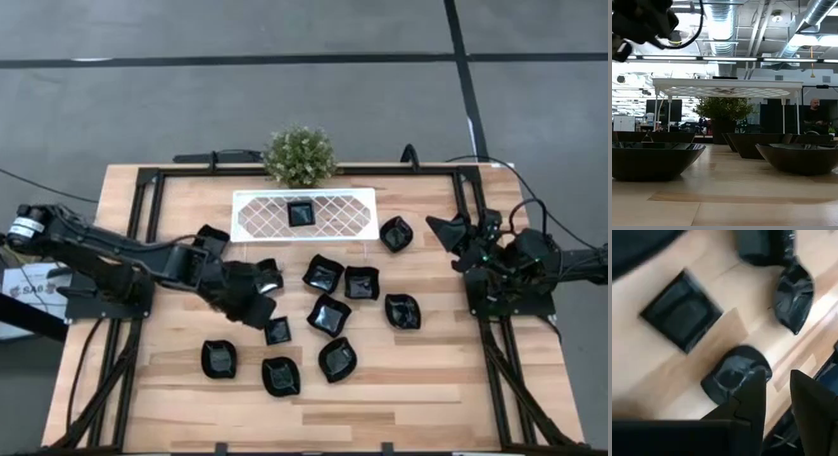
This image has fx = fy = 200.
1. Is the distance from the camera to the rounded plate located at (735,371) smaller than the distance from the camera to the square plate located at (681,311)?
no
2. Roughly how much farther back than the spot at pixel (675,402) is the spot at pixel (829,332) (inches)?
5.7 inches
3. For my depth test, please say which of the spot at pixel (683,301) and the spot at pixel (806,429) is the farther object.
the spot at pixel (683,301)
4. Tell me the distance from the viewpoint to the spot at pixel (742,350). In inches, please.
10.1 inches
